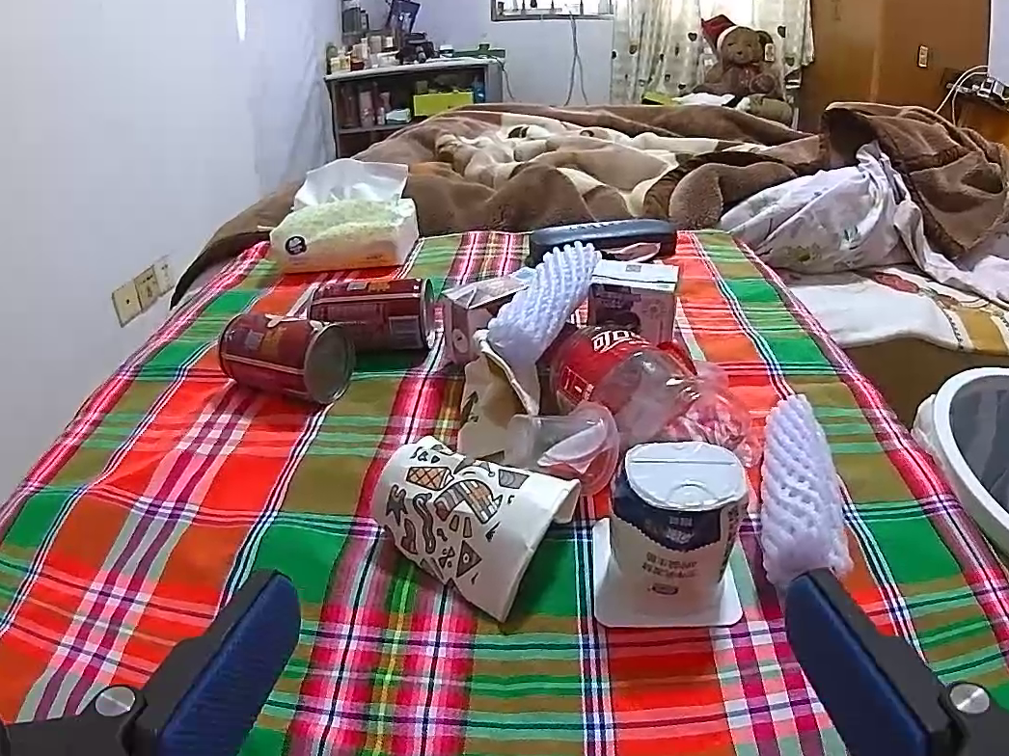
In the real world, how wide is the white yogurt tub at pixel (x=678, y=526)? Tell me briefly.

That'd be about 49 millimetres.

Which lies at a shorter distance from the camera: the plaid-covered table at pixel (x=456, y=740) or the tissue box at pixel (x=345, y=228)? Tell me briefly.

Looks like the plaid-covered table.

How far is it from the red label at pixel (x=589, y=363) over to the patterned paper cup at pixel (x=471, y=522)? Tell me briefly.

Just about 106 millimetres.

